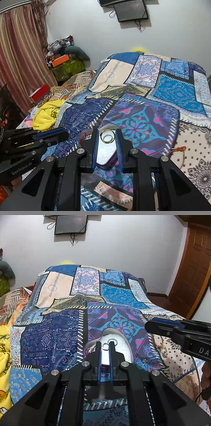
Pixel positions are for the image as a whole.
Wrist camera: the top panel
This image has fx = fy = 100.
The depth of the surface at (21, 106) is forty-nine inches.
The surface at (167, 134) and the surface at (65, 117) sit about thirteen inches from each other.
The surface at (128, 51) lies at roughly fifty inches from the camera.
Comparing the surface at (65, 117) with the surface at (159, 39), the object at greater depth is the surface at (159, 39).
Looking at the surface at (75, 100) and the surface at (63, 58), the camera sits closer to the surface at (75, 100).
